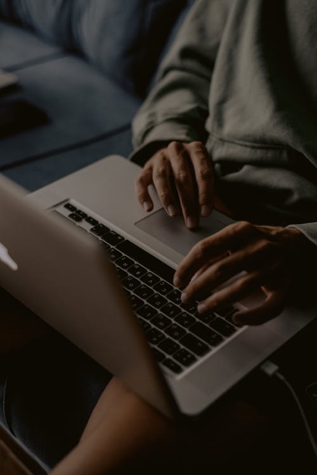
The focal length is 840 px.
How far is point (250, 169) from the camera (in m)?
1.11
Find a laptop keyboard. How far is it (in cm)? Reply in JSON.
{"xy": [157, 299], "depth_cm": 95.9}
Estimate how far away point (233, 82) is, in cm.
116.5
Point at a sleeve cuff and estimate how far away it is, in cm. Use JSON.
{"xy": [160, 139], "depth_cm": 118.2}
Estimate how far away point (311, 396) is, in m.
0.96
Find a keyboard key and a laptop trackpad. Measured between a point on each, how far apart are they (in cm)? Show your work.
Keyboard key: pixel (147, 260), depth ~ 100.6 cm
Laptop trackpad: pixel (177, 230), depth ~ 103.7 cm
Offset in the image plane ~ 5.2 cm
Depth offset = 103.7 - 100.6 = 3.1 cm
Total distance = sqrt(offset in the image plane**2 + depth offset**2) = sqrt(5.2**2 + 3.1**2) = 6.1 cm
